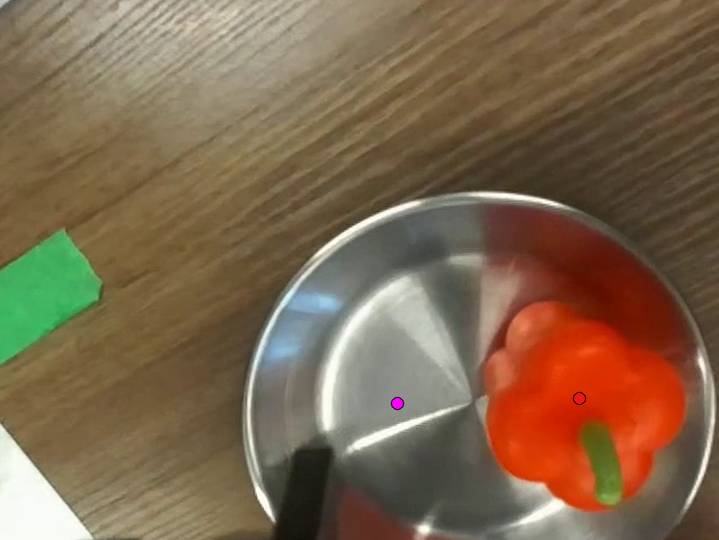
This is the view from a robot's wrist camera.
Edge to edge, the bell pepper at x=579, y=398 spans 4.3 cm.
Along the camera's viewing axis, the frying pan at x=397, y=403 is 27.1 cm out.
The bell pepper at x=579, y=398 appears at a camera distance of 20.8 cm.
